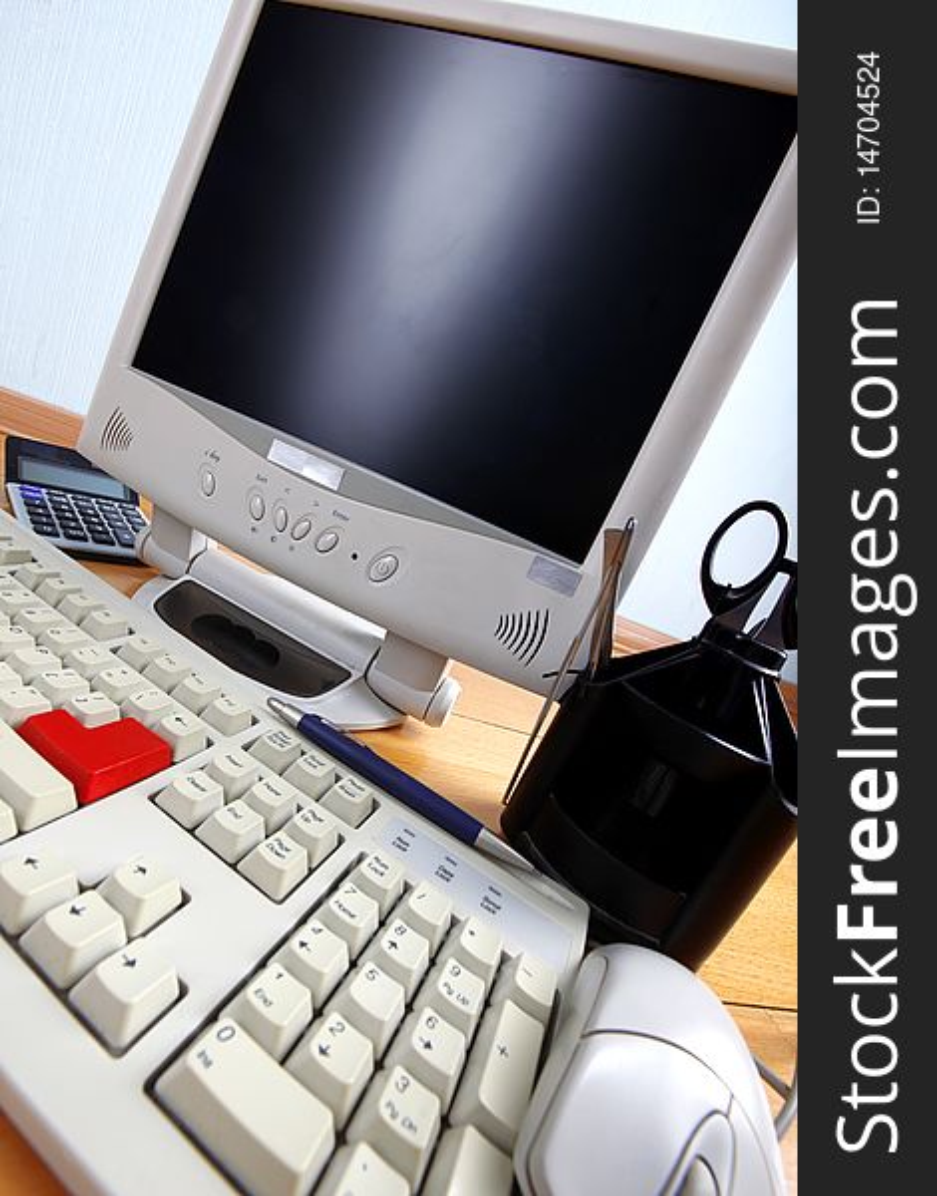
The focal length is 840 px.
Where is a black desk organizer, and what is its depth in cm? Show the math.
Location: (664, 788)
Edge pixels: (597, 939), (784, 541)
Size in the image = sqrt((784 - 597)^2 + (939 - 541)^2) = 440 px
Actual size: about 13.4 cm
Depth = focal length * actual size / size in the image = 840 * 13.4 / 440 = 25.6 cm
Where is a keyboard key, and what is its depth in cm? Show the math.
Location: (96, 752)
Edge pixels: (20, 734), (168, 766)
Size in the image = sqrt((168 - 20)^2 + (766 - 734)^2) = 151 px
Actual size: about 3.9 cm
Depth = focal length * actual size / size in the image = 840 * 3.9 / 151 = 21.7 cm
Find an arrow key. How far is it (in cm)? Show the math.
Location: (333, 1065)
Edge pixels: (329, 1013), (341, 1127)
Size in the image = sqrt((341 - 329)^2 + (1127 - 1013)^2) = 115 px
Actual size: about 2.2 cm
Depth = focal length * actual size / size in the image = 840 * 2.2 / 115 = 16.1 cm
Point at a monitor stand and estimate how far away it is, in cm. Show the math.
Location: (290, 634)
Edge pixels: (138, 551), (445, 714)
Size in the image = sqrt((445 - 138)^2 + (714 - 551)^2) = 348 px
Actual size: about 15.2 cm
Depth = focal length * actual size / size in the image = 840 * 15.2 / 348 = 36.7 cm
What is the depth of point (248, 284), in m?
0.35
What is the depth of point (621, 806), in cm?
26.1
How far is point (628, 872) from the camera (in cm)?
25.7
